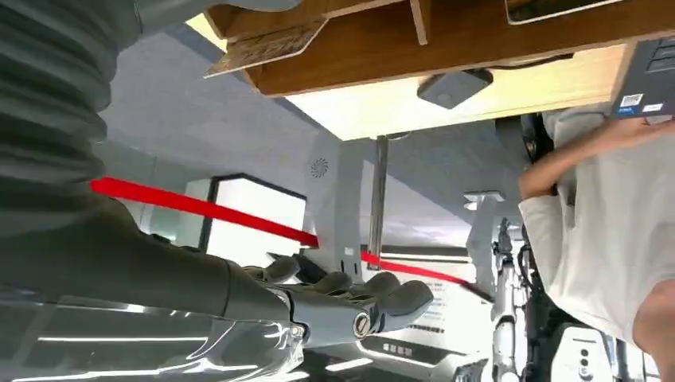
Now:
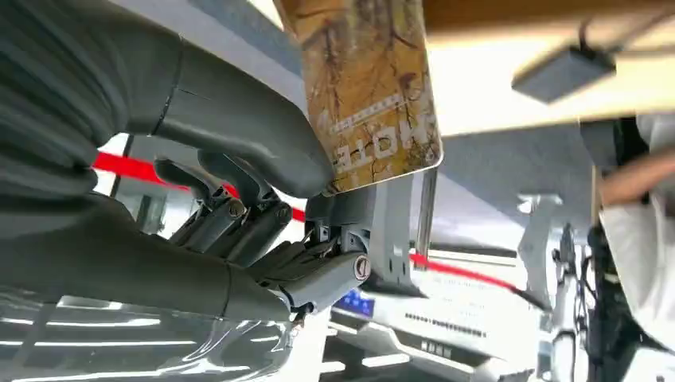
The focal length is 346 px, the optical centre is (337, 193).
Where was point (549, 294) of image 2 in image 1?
[495, 286]
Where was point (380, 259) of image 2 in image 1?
[331, 260]
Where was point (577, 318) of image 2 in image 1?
[517, 305]
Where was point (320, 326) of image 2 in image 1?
hidden
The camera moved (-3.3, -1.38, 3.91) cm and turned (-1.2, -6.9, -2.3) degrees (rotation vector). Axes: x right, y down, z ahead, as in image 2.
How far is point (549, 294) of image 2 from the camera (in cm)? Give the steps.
Same point in image 1: (495, 286)
Lens distortion: small
Corrected for the turn = (495, 286) rotated by (1.2, 6.9, 2.3) degrees = (543, 292)
Shift in x = 543 - 549 = -6 px, too small to triangulate
Estimated depth ≈ 297.6 cm
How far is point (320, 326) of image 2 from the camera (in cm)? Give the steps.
Same point in image 1: hidden, so can't triangulate
Estimated depth ≈ 401.5 cm
